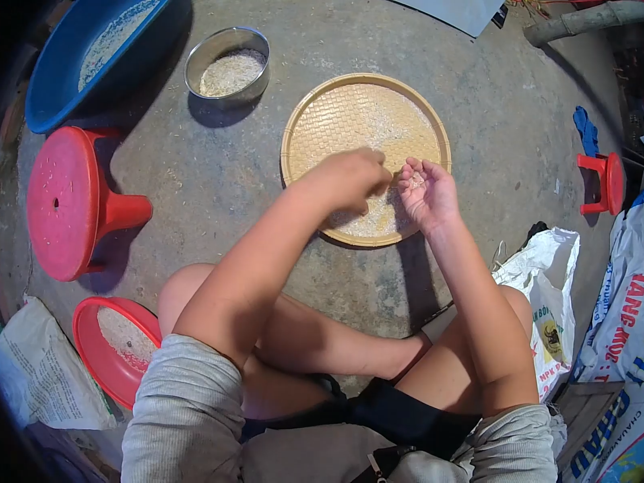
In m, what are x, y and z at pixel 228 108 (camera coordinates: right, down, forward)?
(-0.150, -0.202, 0.324)

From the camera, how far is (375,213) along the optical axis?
0.377m

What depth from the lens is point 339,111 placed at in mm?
338

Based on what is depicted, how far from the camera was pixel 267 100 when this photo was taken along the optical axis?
12.98 inches

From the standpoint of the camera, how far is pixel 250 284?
0.757 feet

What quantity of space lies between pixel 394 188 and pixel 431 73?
240 millimetres

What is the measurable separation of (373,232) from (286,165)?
6.59 inches

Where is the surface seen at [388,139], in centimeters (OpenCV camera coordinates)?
(10.1, -16.0, 35.5)

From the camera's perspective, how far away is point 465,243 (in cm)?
27.3

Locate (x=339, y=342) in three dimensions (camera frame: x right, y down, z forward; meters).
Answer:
(0.024, 0.154, 0.356)

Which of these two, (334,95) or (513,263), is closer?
(334,95)

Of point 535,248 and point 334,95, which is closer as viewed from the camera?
point 334,95

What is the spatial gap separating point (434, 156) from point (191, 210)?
1.330 feet

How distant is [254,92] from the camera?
315mm

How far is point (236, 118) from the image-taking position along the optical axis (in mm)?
329

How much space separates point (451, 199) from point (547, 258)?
409 millimetres

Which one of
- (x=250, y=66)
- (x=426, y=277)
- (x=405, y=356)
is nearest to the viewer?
(x=250, y=66)

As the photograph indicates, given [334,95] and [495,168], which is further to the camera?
[495,168]

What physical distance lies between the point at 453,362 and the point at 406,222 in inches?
9.20

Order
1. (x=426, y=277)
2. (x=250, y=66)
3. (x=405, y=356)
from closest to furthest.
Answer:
1. (x=250, y=66)
2. (x=405, y=356)
3. (x=426, y=277)

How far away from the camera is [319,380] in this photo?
39.8 cm

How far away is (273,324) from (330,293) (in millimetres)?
132

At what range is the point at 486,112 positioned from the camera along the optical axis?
369 millimetres
